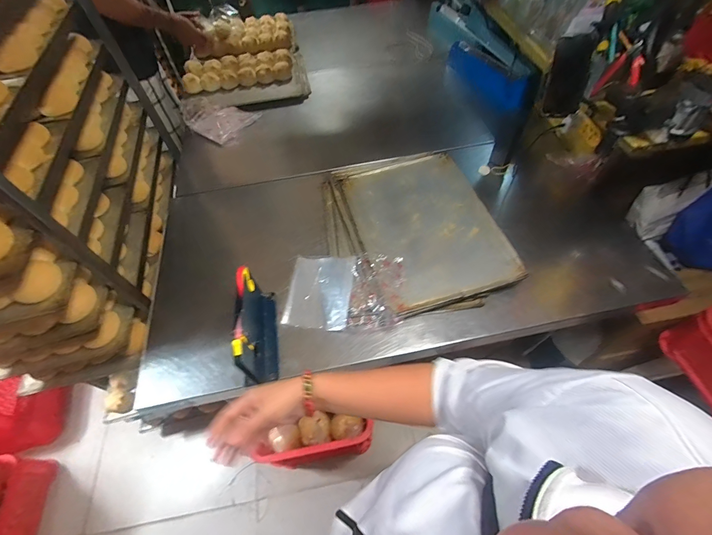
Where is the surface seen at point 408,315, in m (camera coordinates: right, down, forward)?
(0.110, 0.100, 0.703)

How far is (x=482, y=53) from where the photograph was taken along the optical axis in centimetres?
131.4

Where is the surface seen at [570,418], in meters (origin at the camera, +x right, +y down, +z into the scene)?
(0.155, 0.109, 0.241)

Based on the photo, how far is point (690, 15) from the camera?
0.766 metres

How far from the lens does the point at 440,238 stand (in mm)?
829

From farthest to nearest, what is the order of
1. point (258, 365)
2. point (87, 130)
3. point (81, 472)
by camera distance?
point (81, 472) > point (87, 130) > point (258, 365)

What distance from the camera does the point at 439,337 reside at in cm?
73.9

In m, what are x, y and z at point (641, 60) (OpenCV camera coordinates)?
(0.645, -0.469, 0.757)

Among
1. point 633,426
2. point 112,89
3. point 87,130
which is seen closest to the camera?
point 633,426

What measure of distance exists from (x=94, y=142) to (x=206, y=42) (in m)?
0.820

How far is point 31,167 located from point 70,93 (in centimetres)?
32.8

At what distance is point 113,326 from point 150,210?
439mm

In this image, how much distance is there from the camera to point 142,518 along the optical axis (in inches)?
46.19

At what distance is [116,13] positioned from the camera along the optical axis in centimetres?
111.3

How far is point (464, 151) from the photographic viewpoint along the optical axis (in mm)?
1053

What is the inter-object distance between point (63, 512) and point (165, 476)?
1.090ft

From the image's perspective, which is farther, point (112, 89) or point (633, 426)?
point (112, 89)

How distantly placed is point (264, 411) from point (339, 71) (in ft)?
4.583

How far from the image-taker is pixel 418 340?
726mm

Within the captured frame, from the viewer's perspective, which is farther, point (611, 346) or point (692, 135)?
point (611, 346)

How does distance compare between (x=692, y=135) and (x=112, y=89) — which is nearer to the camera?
(x=692, y=135)

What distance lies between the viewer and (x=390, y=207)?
0.867 meters

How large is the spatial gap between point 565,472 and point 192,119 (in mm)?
1381
